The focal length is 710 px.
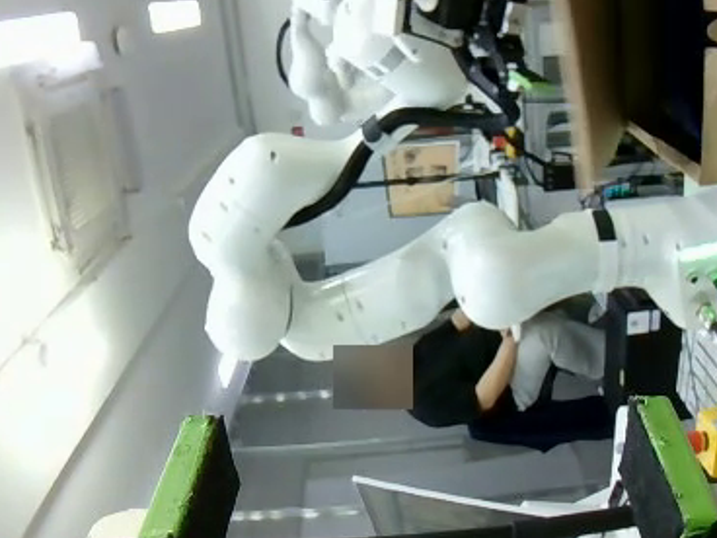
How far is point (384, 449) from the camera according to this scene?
4607 mm

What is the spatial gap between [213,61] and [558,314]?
3396mm

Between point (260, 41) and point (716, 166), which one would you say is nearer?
point (716, 166)

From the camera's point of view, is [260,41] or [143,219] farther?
[260,41]

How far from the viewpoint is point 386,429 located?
183.43 inches

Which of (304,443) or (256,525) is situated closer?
(256,525)

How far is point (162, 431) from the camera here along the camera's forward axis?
357.4 centimetres

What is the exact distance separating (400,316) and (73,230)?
2.244 metres

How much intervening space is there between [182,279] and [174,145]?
0.821m

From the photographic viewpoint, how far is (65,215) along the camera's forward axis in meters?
2.726

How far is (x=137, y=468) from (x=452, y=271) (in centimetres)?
280.2

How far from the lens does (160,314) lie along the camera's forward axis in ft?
12.224

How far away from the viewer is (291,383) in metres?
4.883

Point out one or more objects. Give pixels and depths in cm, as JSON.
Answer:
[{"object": "half-closed box", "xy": [677, 14], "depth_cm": 51.7}]

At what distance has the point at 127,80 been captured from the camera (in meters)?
3.541

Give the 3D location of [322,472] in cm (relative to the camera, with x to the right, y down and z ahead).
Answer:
(-24.4, 135.6, 460.4)

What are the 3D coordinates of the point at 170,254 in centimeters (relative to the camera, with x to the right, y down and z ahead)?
(-107.0, -7.9, 395.0)

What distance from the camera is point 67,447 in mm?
2620
